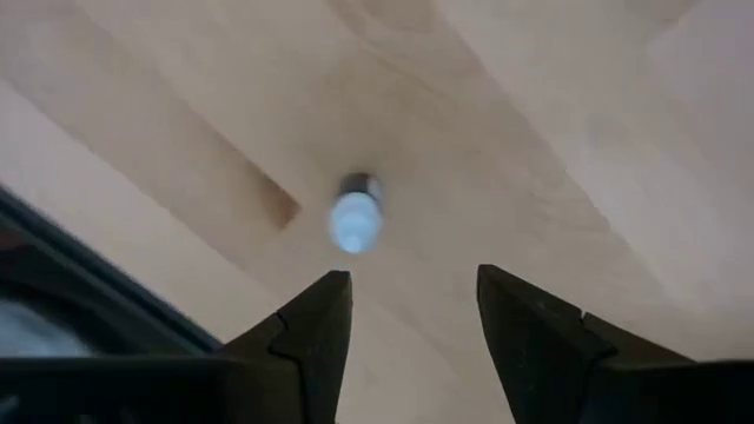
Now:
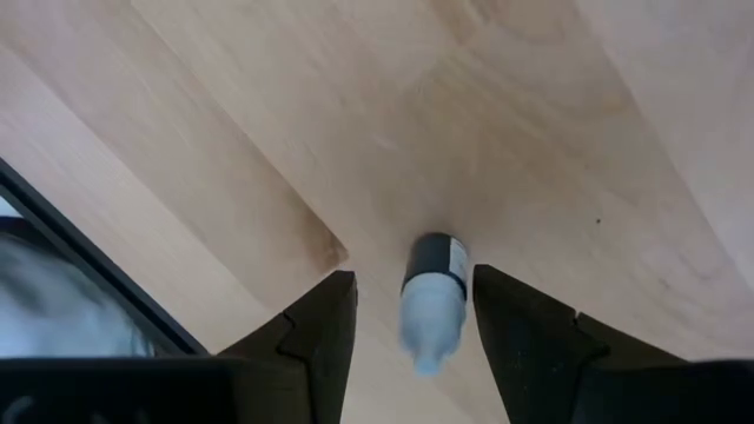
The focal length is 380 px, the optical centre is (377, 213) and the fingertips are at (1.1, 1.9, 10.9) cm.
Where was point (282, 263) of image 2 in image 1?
[246, 225]
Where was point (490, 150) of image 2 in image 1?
[392, 110]
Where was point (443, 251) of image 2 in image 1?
[362, 182]
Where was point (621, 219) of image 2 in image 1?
[494, 156]
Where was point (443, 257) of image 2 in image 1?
[363, 186]
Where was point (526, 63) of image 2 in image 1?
[406, 45]
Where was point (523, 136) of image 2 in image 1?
[414, 98]
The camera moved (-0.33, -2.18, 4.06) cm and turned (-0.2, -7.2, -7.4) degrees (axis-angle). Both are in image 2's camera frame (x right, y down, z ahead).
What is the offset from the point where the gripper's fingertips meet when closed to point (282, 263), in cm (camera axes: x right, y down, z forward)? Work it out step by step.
In image 1: (246, 225)
Lens distortion: small
With the camera's turn undone = (246, 225) rotated by (0.2, 7.2, 7.4) degrees = (297, 210)
Parallax in y = 210 - 263 = -53 px
Pixels from centre = 210 - 213 = -3 px
Depth = (focal length × move down - pixels from centre × move ahead) / parallax = (380 × (-2.18) - (-3) × 4.06) / (-53) = (-828.4 - (-12.18)) / (-53) = -816.22 / (-53) = 15.4 cm
Right of the camera = (x - centre x) × depth / focal length = (282 - 377) × 15.4 / 380 = -3.9 cm
Down from the camera = (y - centre y) × depth / focal length = (263 - 213) × 15.4 / 380 = 2.0 cm
From the fingertips = (right, down, depth) - fingertips = (-3.9, 2.0, 15.4) - (1.1, 1.9, 10.9) = (-5.0, 0.1, 4.5) cm
Is that point where the fingertips would close? no
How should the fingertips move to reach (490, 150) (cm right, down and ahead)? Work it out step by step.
In image 1: (392, 110)
Lens distortion: small
With the camera's turn undone = (392, 110) rotated by (0.2, 7.2, 7.4) degrees = (454, 113)
Parallax in y = 113 - 150 = -37 px
Pixels from centre = 113 - 213 = -100 px
Depth = (focal length × move down - pixels from centre × move ahead) / parallax = (380 × (-2.18) - (-100) × 4.06) / (-37) = (-828.4 - (-406)) / (-37) = -422.4 / (-37) = 11.4 cm
Right of the camera = (x - centre x) × depth / focal length = (490 - 377) × 11.4 / 380 = 3.4 cm
Down from the camera = (y - centre y) × depth / focal length = (150 - 213) × 11.4 / 380 = -1.9 cm
From the fingertips = (right, down, depth) - fingertips = (3.4, -1.9, 11.4) - (1.1, 1.9, 10.9) = (2.3, -3.8, 0.5) cm
Is that point where the fingertips would close? no
